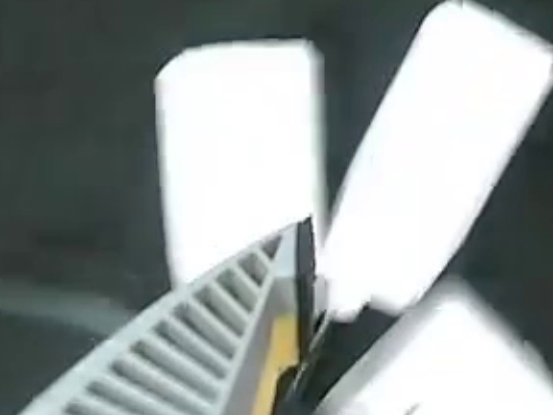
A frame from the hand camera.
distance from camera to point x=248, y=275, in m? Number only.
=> 0.118
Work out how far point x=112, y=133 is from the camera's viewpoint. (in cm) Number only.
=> 17.0
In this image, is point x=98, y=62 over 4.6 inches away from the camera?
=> yep
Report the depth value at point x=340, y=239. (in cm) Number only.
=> 15.1
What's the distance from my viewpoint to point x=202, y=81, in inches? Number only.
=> 5.6
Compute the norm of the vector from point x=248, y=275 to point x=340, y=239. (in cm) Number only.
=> 3.6
